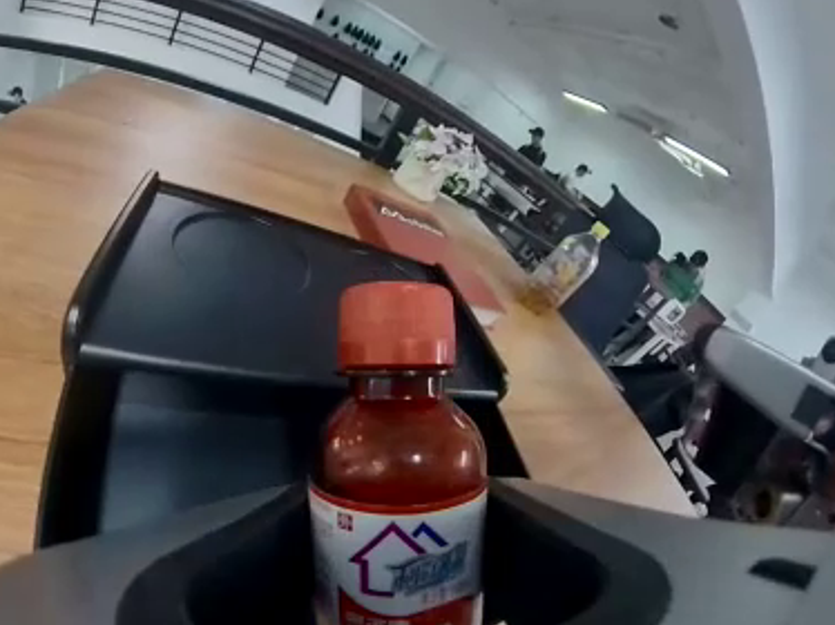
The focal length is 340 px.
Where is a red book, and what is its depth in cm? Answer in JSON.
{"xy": [394, 224], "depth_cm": 45.3}
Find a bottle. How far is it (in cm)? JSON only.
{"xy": [398, 478], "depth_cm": 7.1}
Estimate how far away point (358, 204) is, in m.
0.471
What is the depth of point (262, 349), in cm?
15.0
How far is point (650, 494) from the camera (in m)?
0.365
